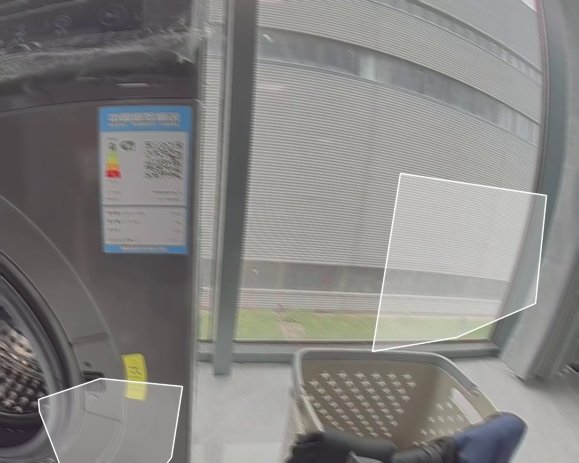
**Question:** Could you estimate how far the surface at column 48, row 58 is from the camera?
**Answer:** ~16.7 centimetres

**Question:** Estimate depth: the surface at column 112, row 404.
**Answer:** ~23.9 centimetres

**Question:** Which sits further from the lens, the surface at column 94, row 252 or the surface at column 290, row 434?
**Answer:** the surface at column 290, row 434

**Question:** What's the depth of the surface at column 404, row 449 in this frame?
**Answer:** ~65.3 centimetres

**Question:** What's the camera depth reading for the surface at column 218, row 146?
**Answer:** ~90.2 centimetres

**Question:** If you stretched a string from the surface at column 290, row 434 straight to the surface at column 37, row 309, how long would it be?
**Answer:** ~48.0 centimetres

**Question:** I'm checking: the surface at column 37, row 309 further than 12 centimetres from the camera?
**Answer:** yes

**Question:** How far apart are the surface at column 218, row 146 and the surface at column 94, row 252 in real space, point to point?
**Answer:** ~74.5 centimetres

